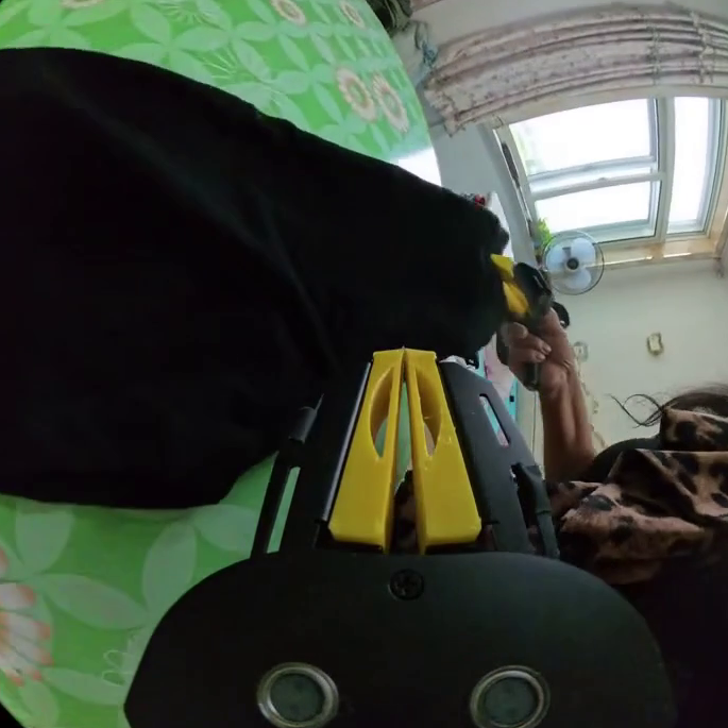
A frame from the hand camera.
Query: How far into the scene is pixel (424, 145), counting from the camera in m?
Result: approximately 0.54m
Query: Estimate depth: pixel (468, 130). (Unit: m)
Result: approximately 1.68m
Query: Where along the depth axis is pixel (528, 161), counting from the camera in m?
Result: approximately 2.09m
Query: Can you estimate how far pixel (575, 220) is from pixel (537, 199) in m?
Result: approximately 0.52m
Query: checking depth order, pixel (314, 98) or pixel (575, 220) nearer the camera?
Result: pixel (314, 98)
Query: Quick sanity check: pixel (537, 199) more than 1m out from the camera?
Result: yes
Query: i need the depth for pixel (605, 415)
(Unit: m)
Result: approximately 2.23m
